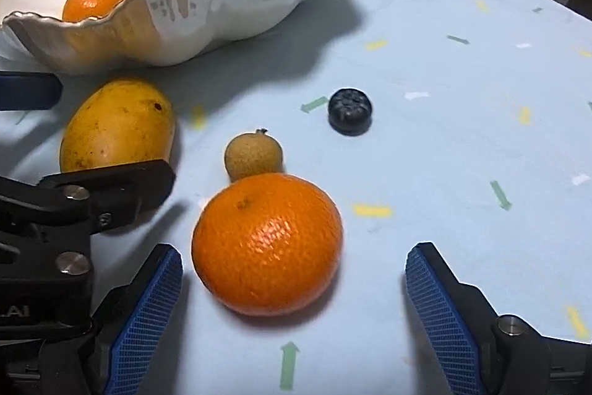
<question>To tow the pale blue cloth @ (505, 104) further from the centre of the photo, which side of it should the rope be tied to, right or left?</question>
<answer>right</answer>
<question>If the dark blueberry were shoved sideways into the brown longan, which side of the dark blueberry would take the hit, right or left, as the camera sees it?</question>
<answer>left</answer>
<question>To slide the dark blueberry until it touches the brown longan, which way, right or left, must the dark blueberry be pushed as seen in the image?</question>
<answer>left</answer>
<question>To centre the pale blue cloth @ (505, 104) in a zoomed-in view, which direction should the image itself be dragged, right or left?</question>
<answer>left</answer>
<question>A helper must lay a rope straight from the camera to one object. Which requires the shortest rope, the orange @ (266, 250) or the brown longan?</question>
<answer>the orange</answer>
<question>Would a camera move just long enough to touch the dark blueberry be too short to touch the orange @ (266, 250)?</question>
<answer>no</answer>
